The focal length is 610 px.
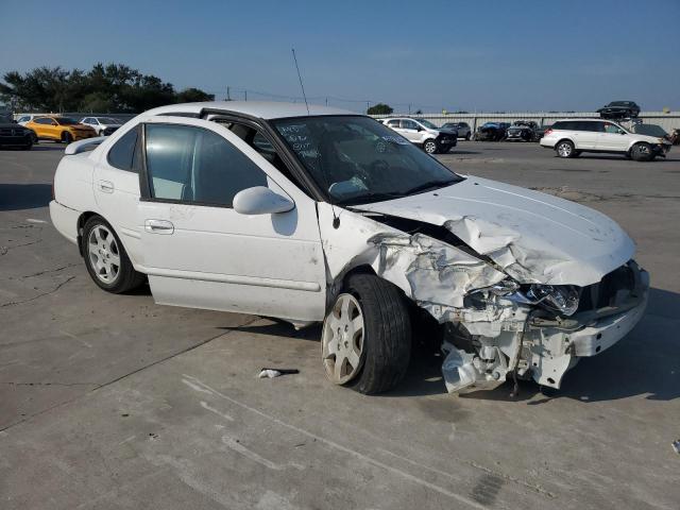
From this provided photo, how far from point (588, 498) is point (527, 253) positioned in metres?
1.25

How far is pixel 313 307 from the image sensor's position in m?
3.83

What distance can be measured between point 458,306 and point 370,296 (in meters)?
0.50

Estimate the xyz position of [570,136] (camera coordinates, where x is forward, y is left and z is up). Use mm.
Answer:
(24266, -9212, 4744)

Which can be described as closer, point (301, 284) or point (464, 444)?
point (464, 444)

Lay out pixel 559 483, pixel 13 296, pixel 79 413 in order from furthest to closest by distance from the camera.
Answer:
pixel 13 296
pixel 79 413
pixel 559 483

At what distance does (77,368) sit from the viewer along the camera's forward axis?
4.00 meters

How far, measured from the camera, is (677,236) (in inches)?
316

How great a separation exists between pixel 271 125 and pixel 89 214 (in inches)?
86.2

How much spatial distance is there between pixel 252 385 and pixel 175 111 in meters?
2.29

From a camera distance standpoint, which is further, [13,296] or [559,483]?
[13,296]

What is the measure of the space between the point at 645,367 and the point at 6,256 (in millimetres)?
6579

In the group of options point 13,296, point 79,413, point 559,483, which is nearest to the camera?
point 559,483

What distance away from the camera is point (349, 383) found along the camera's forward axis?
3.64 metres

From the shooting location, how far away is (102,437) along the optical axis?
318 centimetres

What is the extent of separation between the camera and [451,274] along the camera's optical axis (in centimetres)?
336

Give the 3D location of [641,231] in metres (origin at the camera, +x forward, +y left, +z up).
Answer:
(8.38, -4.17, 0.33)

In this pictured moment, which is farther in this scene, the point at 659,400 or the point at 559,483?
the point at 659,400

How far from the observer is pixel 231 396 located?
361 cm

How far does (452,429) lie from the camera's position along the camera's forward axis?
3.24 m

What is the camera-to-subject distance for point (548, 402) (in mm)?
3539

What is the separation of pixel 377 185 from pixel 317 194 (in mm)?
516

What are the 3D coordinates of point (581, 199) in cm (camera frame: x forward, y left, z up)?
(1159, -462, 107)
